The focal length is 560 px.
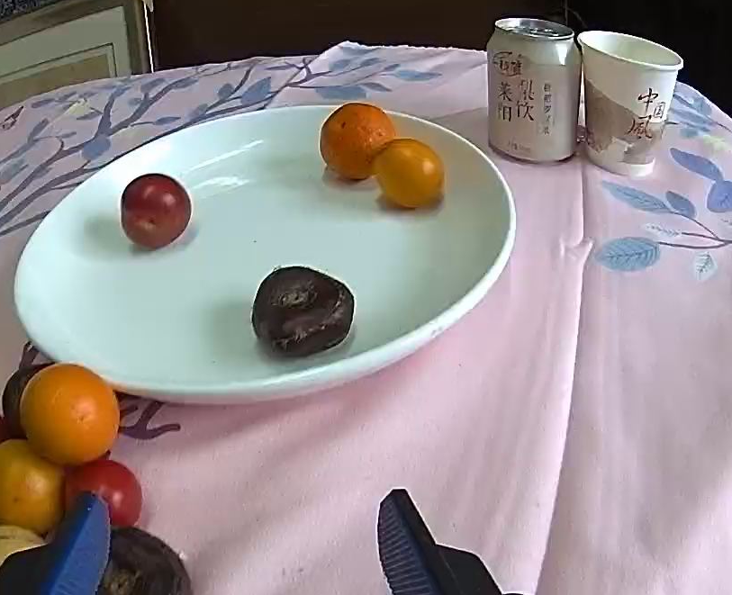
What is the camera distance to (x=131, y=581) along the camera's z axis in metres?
0.140

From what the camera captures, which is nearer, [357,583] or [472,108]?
[357,583]

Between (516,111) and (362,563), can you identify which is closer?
(362,563)

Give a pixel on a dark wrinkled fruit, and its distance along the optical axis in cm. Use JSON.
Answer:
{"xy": [302, 310], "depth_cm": 21.6}

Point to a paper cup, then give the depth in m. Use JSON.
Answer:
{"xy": [628, 101], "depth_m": 0.306}

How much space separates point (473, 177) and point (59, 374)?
8.89 inches

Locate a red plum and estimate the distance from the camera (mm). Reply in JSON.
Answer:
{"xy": [155, 211], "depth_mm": 277}

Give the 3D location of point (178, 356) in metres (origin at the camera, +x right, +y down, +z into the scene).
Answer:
(-0.081, 0.025, 0.230)

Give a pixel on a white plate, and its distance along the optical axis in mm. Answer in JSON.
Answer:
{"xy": [243, 251], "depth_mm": 289}

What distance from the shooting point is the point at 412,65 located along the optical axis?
510 mm

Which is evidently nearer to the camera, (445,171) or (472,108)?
(445,171)

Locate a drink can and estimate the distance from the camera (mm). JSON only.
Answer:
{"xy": [533, 89], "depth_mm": 326}

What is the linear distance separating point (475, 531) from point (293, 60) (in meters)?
0.494

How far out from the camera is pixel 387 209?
1.025 ft

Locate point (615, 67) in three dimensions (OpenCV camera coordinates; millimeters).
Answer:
(158, -141, 296)

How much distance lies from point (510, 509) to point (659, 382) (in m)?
0.091

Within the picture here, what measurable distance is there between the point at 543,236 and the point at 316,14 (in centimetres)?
93.9

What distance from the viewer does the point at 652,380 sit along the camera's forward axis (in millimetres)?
212

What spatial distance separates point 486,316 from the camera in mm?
249

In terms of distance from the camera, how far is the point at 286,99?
0.460 m

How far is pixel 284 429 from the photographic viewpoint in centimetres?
20.5

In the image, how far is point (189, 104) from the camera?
1.595 feet
